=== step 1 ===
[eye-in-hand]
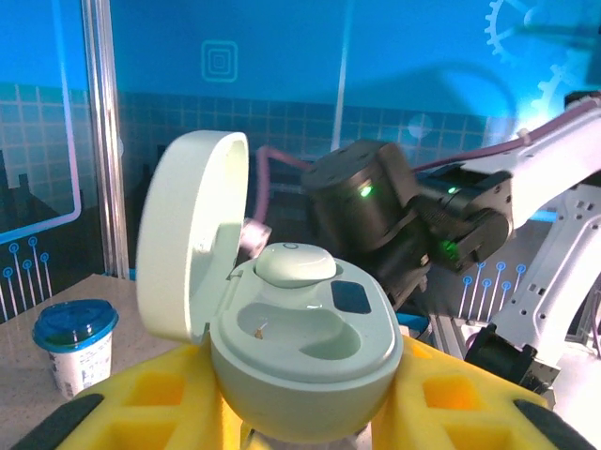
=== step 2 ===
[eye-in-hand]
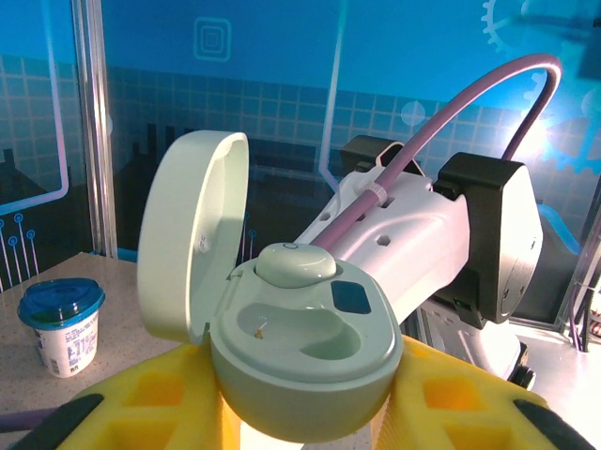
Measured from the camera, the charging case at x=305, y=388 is 0.068 meters away.
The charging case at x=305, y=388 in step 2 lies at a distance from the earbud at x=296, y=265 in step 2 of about 0.030 meters.
